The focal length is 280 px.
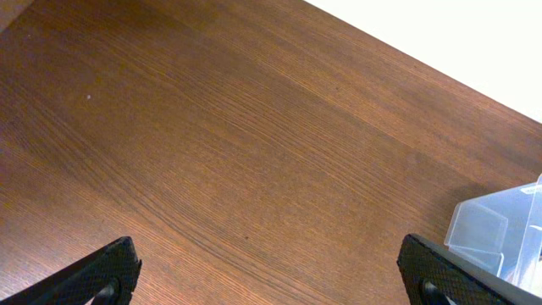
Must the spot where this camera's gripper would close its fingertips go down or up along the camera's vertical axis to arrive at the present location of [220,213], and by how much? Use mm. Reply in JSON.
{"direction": "down", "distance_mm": 45}

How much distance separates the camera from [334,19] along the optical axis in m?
0.457

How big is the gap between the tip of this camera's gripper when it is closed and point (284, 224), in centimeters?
27.6

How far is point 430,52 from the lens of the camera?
1.396 ft

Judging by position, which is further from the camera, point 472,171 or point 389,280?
point 472,171

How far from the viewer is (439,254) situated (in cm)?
7.6

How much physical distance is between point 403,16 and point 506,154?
262 millimetres

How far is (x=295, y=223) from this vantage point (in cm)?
36.5

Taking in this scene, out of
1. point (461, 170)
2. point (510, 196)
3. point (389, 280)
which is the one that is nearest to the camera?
point (510, 196)

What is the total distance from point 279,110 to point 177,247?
0.760ft

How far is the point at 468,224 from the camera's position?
34.8 cm

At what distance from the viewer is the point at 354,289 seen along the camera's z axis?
1.145ft

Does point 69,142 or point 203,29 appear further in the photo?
point 203,29

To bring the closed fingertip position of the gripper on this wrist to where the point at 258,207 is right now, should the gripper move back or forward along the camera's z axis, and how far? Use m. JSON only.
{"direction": "forward", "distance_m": 0.272}

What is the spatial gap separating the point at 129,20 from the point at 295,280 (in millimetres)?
454

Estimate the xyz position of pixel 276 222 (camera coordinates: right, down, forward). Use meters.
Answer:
(0.006, 0.091, 0.364)

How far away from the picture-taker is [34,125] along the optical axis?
37.2cm

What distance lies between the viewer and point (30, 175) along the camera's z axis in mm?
355

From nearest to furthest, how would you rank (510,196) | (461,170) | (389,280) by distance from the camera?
(510,196) < (389,280) < (461,170)

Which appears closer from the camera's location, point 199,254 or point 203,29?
point 199,254

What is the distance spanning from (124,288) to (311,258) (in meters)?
0.300

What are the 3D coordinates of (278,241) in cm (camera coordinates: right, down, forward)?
(0.8, 11.5, 35.7)

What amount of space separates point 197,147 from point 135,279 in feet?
0.973

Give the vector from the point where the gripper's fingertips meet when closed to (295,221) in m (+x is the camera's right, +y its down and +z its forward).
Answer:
(0.033, 0.057, 0.271)

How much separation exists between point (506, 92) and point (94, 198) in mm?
613

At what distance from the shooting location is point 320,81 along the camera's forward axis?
1.391ft

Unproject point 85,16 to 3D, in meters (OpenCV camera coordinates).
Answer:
(-0.291, -0.213, 0.423)
